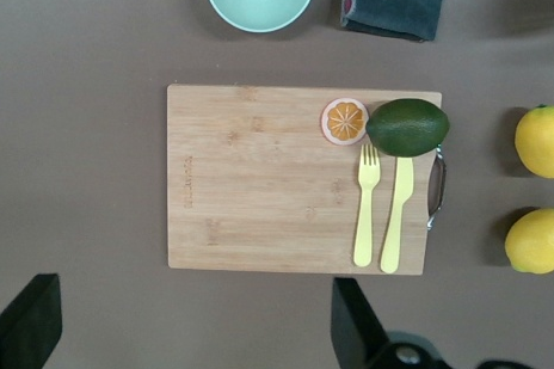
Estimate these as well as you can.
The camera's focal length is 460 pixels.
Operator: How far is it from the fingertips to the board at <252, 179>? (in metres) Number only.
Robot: 0.413
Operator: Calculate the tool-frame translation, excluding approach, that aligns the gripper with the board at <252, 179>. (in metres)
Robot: right 0.041 and down 0.061
